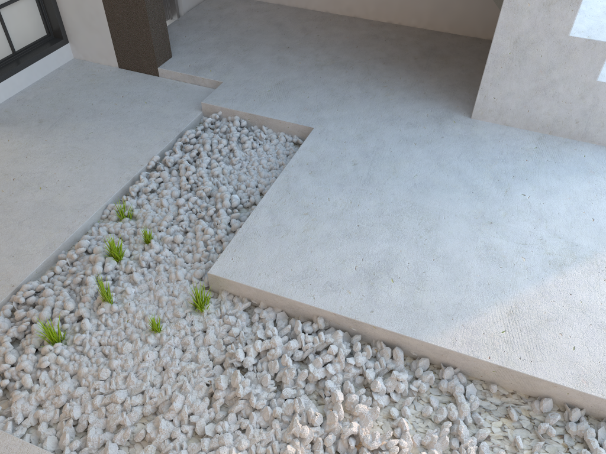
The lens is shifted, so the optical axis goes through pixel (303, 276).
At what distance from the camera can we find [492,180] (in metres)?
2.57

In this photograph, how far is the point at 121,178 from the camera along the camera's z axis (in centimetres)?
263

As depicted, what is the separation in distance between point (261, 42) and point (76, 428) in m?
2.88

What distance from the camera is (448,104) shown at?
3065 mm

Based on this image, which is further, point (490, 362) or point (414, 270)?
point (414, 270)

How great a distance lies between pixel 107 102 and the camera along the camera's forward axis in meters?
3.14

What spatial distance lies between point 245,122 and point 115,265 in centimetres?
122

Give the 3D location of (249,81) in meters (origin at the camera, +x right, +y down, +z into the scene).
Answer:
(-0.33, -1.20, 3.22)

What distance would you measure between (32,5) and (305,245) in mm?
2515

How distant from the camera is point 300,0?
4.03 meters

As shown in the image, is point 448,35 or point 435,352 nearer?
point 435,352

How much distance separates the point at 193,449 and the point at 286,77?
95.0 inches

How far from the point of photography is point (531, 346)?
6.18ft

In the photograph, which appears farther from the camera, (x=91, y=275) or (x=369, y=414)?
(x=91, y=275)

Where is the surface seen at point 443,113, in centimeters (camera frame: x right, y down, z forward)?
(81, -94, 300)

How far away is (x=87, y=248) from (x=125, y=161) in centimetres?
64

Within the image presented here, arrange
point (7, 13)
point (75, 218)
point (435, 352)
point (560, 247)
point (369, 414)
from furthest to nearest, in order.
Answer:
point (7, 13)
point (75, 218)
point (560, 247)
point (435, 352)
point (369, 414)

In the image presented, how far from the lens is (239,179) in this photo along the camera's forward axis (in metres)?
2.66

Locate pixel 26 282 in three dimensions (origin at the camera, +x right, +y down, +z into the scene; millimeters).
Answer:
(-1143, 27, 2159)

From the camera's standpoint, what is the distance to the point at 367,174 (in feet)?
8.48

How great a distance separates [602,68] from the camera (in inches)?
100

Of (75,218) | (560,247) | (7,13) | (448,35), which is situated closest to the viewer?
(560,247)

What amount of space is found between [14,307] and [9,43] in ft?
6.51
